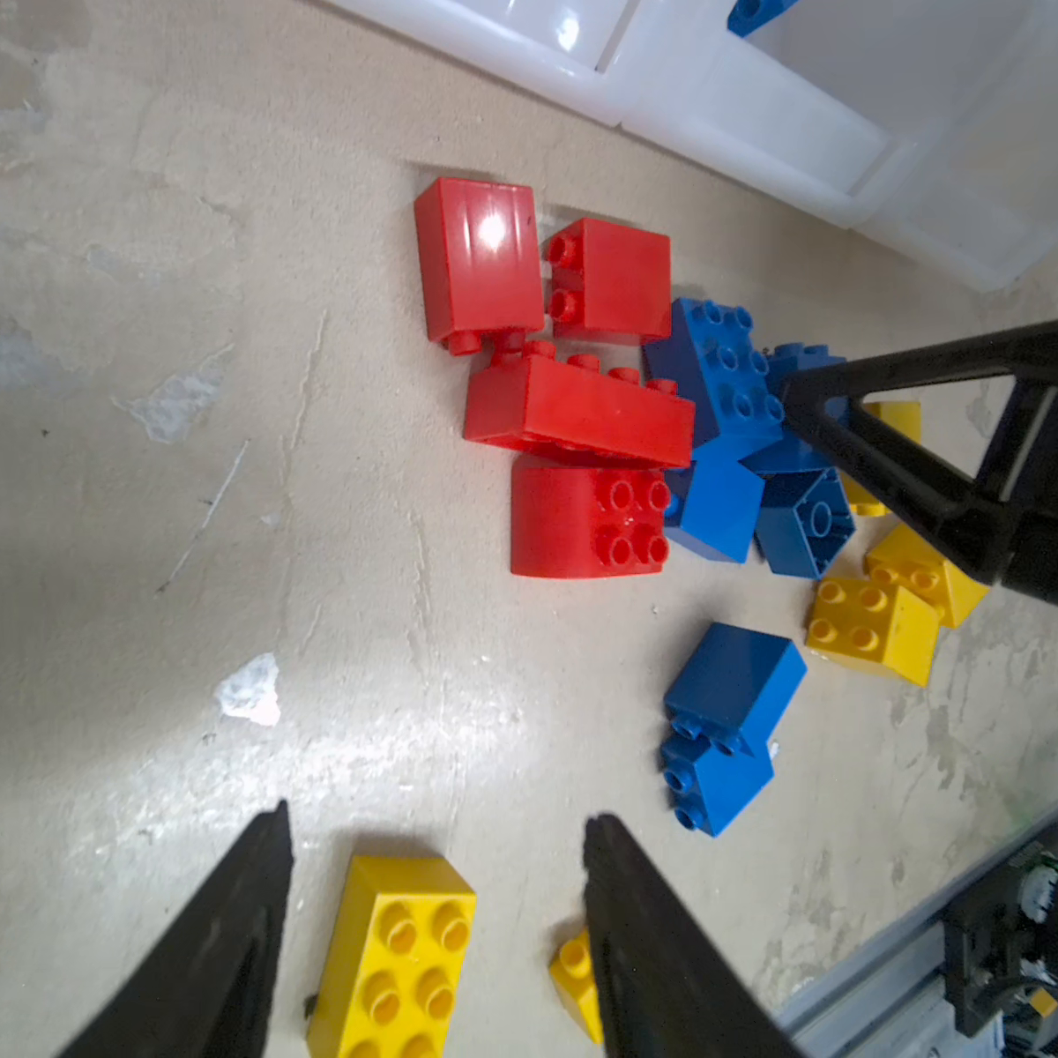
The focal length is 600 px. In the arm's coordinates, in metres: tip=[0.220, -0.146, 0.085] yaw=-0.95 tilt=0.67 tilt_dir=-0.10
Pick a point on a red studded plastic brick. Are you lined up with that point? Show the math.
Red studded plastic brick: pixel (584, 512)
Spot straight below the gripper: (305, 721)
Gap right in the picture ≈ 0.081 m
Gap up in the picture ≈ 0.053 m
Picture right, in the arm's axes = (cos(yaw), sin(yaw)) = (cos(-0.95), sin(-0.95)) = (0.582, -0.813)
Picture up, in the arm's axes = (-sin(yaw), cos(yaw)) = (0.813, 0.582)
Move = gap right · picture right + gap up · picture up = 0.081 · (0.582, -0.813) + 0.053 · (0.813, 0.582) = (0.090, -0.035) m
Target = tip + move = (0.220, -0.146) + (0.090, -0.035) = (0.310, -0.181) m
Distance to move = √(0.090² + (-0.035)²) = 0.097 m
Lined up (within 0.02 m)? 0.097 ≥ 0.02, so no
